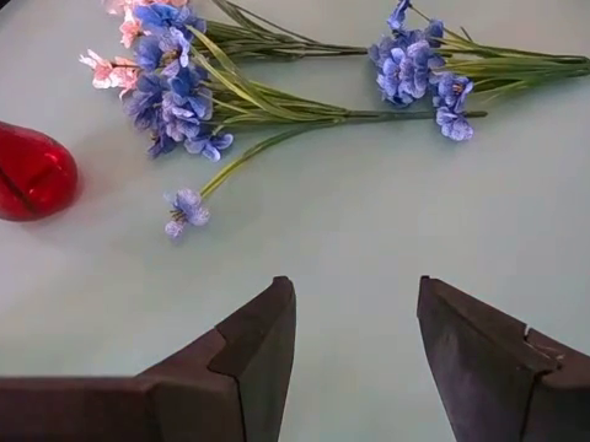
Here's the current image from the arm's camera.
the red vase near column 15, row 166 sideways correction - left: 0.218 m
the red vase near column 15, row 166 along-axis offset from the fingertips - 0.166 m
